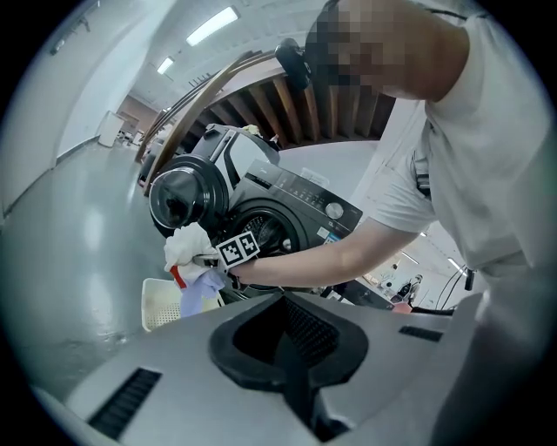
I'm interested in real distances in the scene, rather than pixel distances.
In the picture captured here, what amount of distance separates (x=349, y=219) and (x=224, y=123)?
198.1 centimetres

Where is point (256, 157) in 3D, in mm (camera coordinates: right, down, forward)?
(-165, -473, 862)

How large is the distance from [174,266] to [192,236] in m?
0.103

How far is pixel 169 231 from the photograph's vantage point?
1.924 ft

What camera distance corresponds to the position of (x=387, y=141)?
4.423 ft

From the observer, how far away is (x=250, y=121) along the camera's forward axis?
1.499m

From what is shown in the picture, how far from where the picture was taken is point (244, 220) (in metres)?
0.648

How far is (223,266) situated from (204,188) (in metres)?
0.422

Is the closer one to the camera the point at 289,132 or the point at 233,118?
the point at 233,118

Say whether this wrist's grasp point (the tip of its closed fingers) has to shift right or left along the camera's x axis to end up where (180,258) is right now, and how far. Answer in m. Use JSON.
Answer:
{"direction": "left", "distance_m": 0.286}

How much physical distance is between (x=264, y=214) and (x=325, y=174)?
1680mm

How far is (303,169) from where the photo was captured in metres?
0.696

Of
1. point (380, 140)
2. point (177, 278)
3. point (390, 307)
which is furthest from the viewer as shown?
point (380, 140)

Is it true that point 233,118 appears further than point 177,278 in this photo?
Yes

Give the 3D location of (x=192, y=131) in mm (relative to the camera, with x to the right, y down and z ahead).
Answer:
(-1290, -1381, 1493)

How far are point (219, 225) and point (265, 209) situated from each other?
253 millimetres

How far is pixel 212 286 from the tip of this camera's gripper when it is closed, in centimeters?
33.3

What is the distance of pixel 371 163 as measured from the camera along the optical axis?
68.02 inches

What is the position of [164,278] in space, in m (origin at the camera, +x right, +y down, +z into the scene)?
(-0.674, 0.318, 0.585)

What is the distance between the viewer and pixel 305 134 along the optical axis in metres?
1.847

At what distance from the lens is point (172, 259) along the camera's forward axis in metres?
0.302

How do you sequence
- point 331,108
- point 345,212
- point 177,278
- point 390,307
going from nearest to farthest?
point 177,278
point 345,212
point 390,307
point 331,108

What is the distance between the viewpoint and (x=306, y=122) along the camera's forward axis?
5.066 feet

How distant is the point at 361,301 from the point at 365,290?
0.276 feet

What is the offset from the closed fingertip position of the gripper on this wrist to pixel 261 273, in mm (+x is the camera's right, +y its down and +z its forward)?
(-54, 73, 213)

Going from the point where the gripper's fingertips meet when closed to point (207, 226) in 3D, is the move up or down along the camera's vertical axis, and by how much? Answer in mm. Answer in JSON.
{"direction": "up", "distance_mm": 43}
